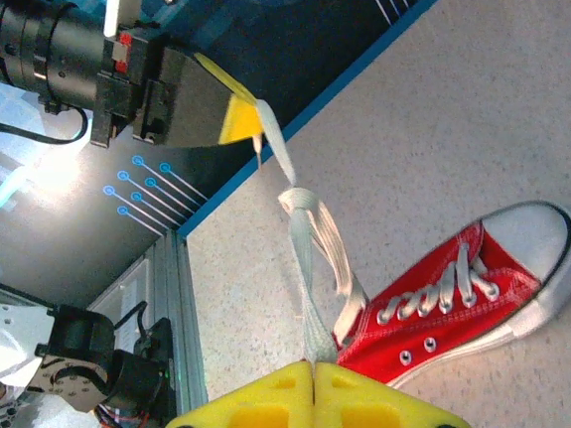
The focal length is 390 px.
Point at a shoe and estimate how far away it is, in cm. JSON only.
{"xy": [490, 285], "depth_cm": 25.7}
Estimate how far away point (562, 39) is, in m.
0.383
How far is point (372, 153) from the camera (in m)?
0.473
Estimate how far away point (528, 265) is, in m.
0.246
